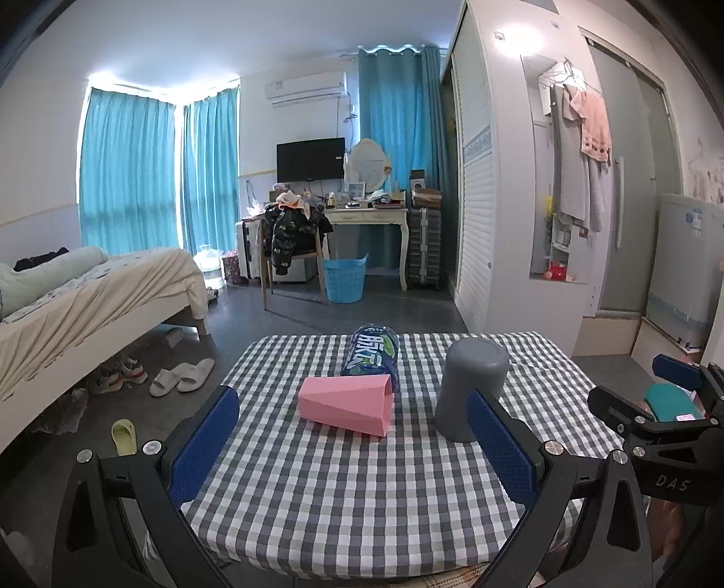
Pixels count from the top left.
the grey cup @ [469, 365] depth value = 0.24m
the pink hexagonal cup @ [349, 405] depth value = 0.27m
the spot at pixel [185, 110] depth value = 2.55m
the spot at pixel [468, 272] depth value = 1.66m
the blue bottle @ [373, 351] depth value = 0.34m
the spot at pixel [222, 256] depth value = 2.71m
